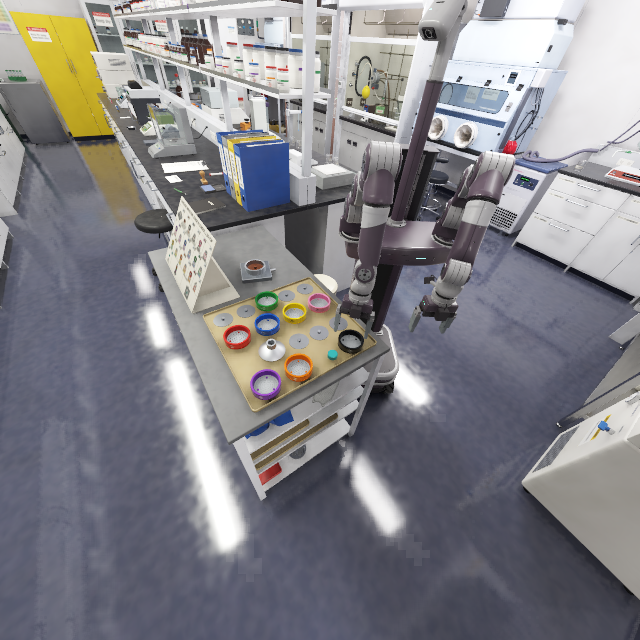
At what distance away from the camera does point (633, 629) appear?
1.053 metres

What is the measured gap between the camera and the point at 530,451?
1.514 meters

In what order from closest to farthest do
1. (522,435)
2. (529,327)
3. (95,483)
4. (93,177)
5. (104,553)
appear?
(104,553)
(95,483)
(522,435)
(529,327)
(93,177)

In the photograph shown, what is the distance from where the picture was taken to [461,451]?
4.889 feet

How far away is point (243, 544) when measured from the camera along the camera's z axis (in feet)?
3.801

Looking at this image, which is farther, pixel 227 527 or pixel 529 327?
pixel 529 327

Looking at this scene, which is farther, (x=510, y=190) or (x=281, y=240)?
(x=510, y=190)

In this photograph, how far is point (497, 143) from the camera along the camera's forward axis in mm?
2730

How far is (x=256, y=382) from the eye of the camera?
2.641 feet

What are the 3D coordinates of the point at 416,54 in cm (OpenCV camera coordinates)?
(112.8, -310.3, 308.8)

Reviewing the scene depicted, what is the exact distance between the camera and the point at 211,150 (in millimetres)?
2303

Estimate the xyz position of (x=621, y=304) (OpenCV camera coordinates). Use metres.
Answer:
(2.886, -0.148, 2.530)

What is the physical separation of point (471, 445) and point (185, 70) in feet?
25.242

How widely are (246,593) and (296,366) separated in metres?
0.989

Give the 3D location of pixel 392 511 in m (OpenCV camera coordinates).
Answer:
(0.350, 0.924, 1.275)

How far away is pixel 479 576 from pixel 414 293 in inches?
74.58

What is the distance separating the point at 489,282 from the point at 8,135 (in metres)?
6.646

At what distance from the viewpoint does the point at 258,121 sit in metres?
2.337

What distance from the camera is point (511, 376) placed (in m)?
1.869

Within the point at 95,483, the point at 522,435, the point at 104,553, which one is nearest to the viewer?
the point at 104,553

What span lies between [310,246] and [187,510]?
1810 mm

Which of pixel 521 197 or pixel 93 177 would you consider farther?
pixel 93 177

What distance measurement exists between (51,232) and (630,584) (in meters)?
4.876
